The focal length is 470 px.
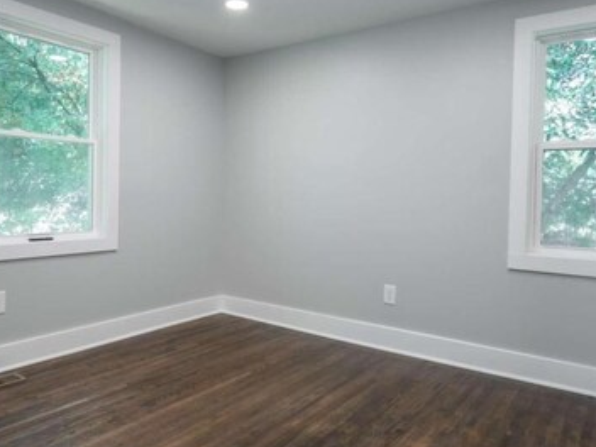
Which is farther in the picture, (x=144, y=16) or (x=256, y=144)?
(x=256, y=144)

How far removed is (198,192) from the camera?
4.39 metres

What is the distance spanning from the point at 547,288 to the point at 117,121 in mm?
3230

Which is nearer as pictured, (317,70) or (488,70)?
(488,70)

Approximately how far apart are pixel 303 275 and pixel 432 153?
148 cm

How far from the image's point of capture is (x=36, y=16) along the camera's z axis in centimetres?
292

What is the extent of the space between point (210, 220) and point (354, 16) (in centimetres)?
224

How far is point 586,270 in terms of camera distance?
306 cm

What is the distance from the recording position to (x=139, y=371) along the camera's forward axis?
300 cm

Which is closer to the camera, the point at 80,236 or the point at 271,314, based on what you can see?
the point at 80,236

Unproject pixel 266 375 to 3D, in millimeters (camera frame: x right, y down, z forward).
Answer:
(-221, 974, 3096)

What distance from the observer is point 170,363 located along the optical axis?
3.18 meters

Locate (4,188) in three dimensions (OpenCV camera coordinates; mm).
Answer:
(-1944, -230, 2913)

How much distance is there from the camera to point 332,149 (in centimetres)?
397

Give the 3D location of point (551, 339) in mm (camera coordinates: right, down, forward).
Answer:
(1562, 718, 3191)

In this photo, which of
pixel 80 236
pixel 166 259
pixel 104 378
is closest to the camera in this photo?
pixel 104 378

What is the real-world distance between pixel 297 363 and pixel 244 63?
2.78 metres

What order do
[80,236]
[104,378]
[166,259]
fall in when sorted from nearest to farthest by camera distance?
1. [104,378]
2. [80,236]
3. [166,259]

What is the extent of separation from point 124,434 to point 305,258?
223 centimetres

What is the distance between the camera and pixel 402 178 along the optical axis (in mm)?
3653

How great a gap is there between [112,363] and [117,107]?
1.90m

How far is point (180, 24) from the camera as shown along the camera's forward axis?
3602mm

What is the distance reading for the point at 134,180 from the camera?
3745 mm
